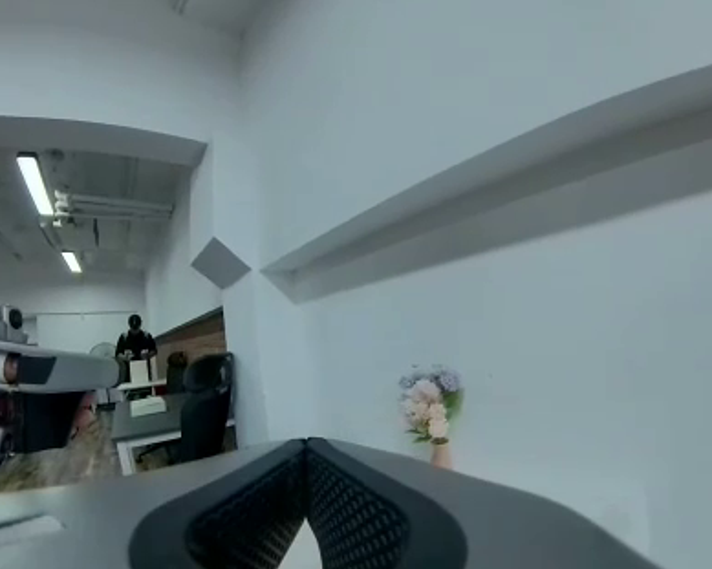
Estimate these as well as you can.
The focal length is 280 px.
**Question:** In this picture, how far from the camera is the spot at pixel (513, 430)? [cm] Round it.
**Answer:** 57 cm or so.

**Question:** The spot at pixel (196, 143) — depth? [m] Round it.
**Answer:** Roughly 1.14 m.

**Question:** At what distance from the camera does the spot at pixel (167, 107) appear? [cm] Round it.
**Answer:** Close to 104 cm.

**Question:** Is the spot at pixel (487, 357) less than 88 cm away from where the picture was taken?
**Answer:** yes

